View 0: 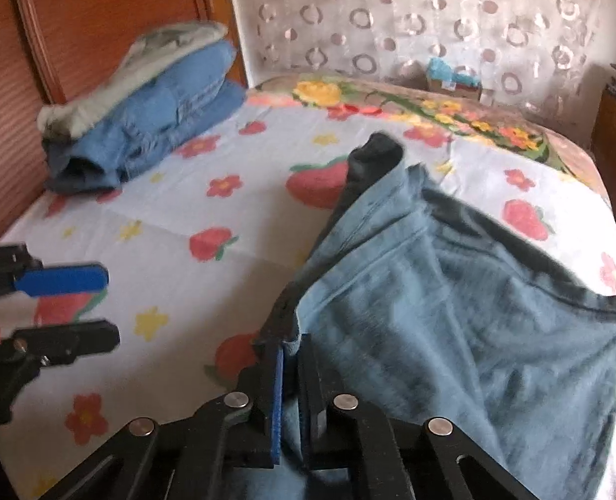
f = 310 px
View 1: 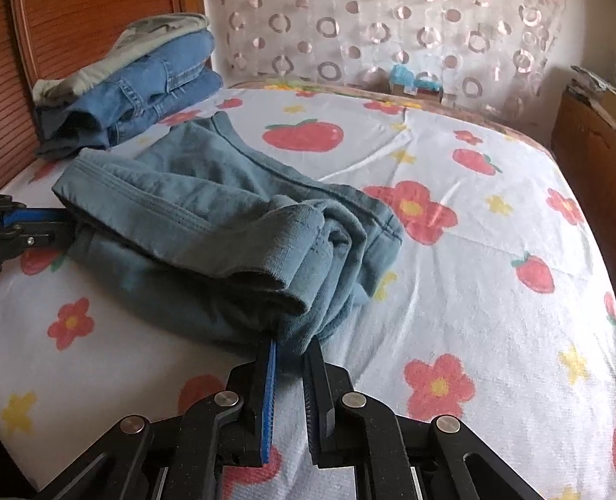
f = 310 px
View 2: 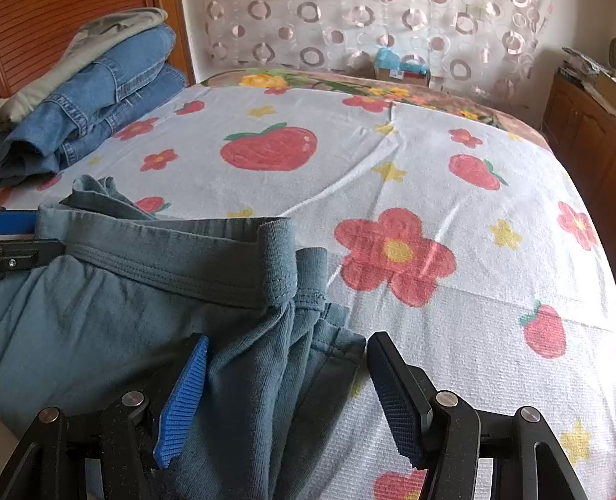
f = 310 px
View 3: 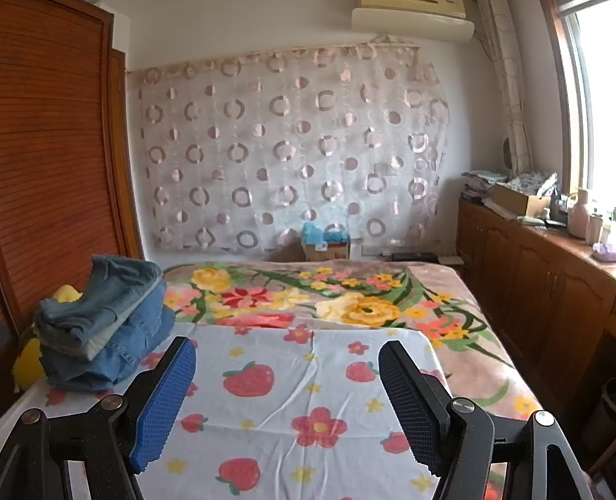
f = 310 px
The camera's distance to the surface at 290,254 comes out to two thousand two hundred sixty-two millimetres.
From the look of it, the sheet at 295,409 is three hundred seventy millimetres from the camera.
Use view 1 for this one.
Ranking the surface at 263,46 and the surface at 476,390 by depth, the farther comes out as the surface at 263,46.
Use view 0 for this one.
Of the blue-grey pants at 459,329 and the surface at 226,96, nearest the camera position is the blue-grey pants at 459,329.
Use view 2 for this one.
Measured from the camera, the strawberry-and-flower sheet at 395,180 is two hundred four millimetres away.
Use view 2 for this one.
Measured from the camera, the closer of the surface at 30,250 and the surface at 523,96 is the surface at 30,250.
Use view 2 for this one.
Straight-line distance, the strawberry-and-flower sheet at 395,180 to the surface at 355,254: seventy-six millimetres.
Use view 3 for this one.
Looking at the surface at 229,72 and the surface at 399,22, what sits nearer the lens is the surface at 399,22.
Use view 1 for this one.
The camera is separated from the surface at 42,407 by ninety-four millimetres.
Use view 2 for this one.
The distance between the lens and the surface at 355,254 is one hundred fifty-nine millimetres.
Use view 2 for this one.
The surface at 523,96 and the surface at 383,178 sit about one thousand nine hundred eighty-five millimetres from each other.
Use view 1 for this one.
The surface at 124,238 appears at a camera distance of one hundred forty millimetres.
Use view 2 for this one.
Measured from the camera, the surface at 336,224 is one hundred seventy-five millimetres away.
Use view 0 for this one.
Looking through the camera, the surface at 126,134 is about two hundred thirty-three millimetres away.
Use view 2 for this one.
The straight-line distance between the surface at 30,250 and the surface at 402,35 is one thousand nine hundred ninety-seven millimetres.
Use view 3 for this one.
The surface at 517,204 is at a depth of one thousand four hundred twenty-two millimetres.
